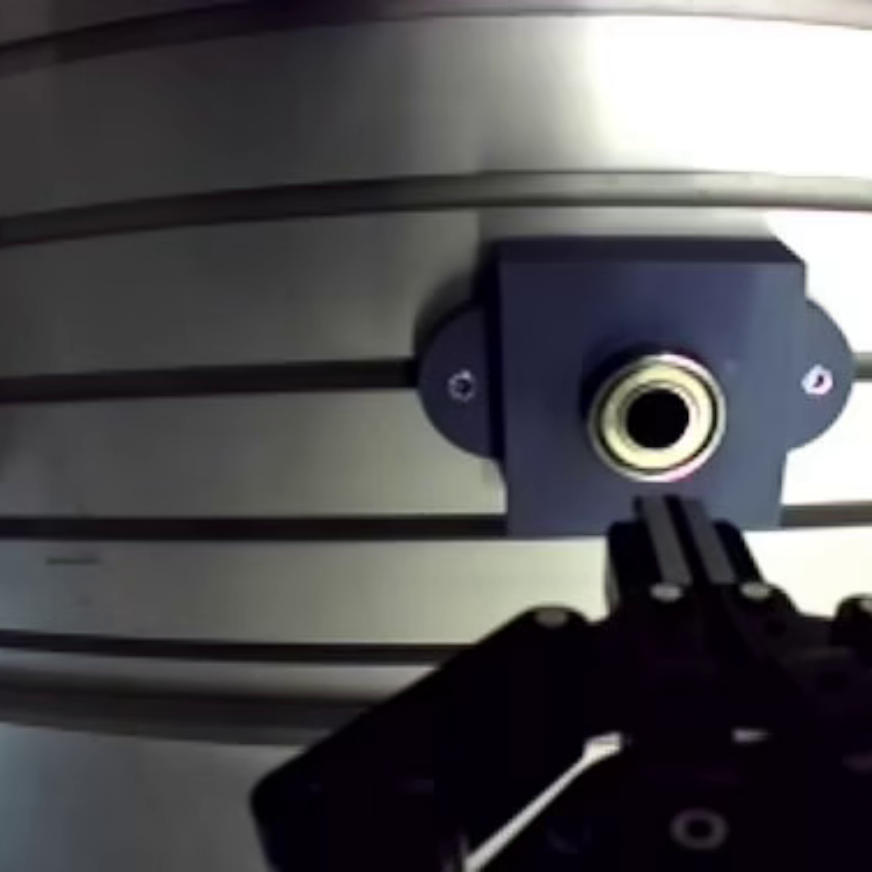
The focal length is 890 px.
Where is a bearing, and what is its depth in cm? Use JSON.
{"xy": [613, 413], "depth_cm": 21.5}
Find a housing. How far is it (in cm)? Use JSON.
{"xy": [567, 314], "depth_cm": 21.0}
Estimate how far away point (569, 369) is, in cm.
21.6
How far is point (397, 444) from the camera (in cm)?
25.3
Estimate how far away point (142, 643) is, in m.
0.296
